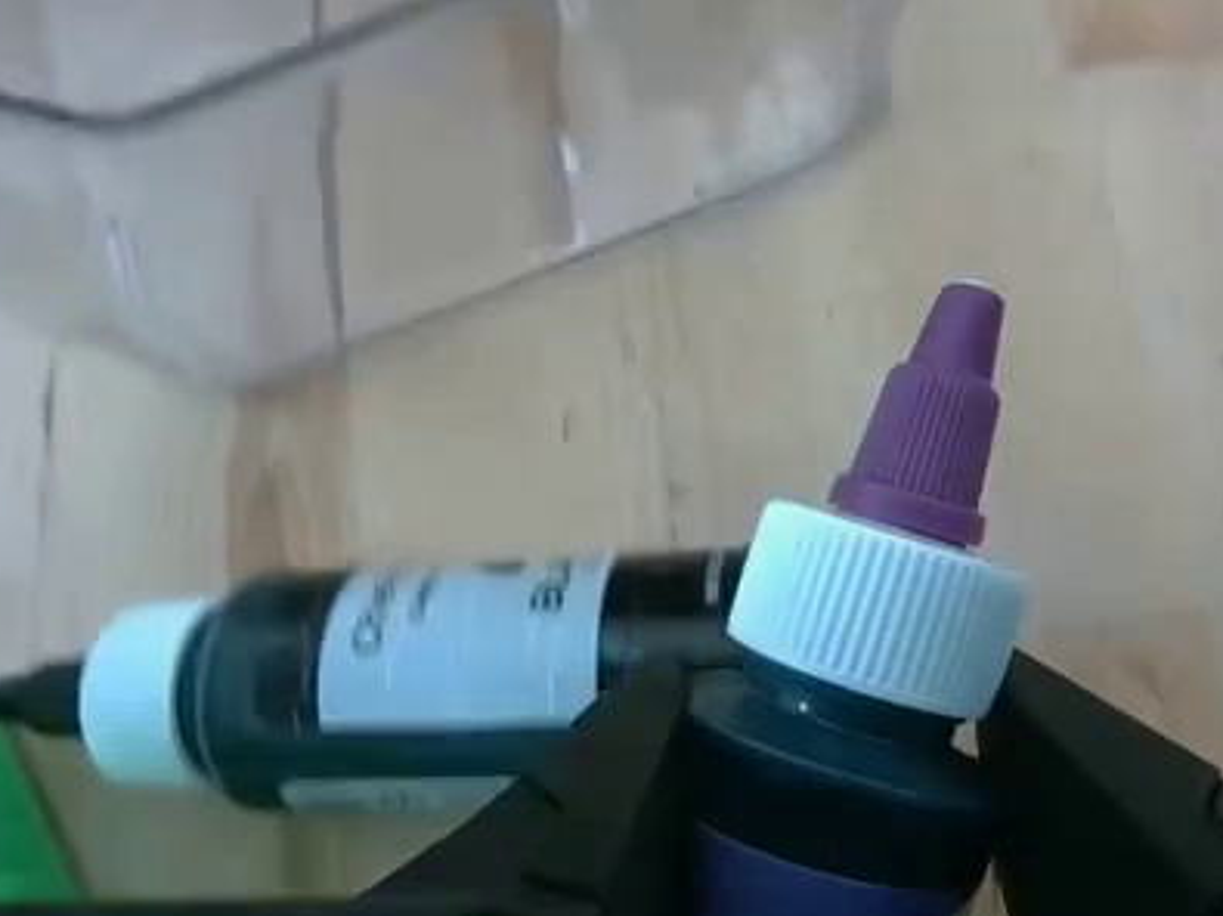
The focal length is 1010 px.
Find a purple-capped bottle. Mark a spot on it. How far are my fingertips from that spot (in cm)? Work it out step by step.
Where the fingertips would meet: pixel (845, 689), depth ≈ 11.0 cm
Purple-capped bottle: pixel (843, 796), depth ≈ 7.9 cm
Ahead = object depth - fingertip depth = 7.9 - 11.0 = -3.1 cm
Right of the fingertips ≈ -0.3 cm
Down from the fingertips ≈ 0.3 cm
Straight-line distance = √(ahead² + right² + down²) = √((-3.1)² + (-0.3)² + 0.3²) = 3.1 cm
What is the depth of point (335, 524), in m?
0.163
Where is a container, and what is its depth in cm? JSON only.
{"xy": [218, 150], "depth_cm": 18.2}
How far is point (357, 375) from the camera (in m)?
0.169
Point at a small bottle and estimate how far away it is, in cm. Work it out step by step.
Position in the image: (366, 688)
Opposite edges: (357, 573), (371, 805)
Apparent size = √((371 - 357)² + (805 - 573)²) = 232 px
Physical size ≈ 3.0 cm
Depth = focal length · physical size / apparent size = 1010 · 3.0 / 232 = 13.1 cm
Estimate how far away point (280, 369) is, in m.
0.171
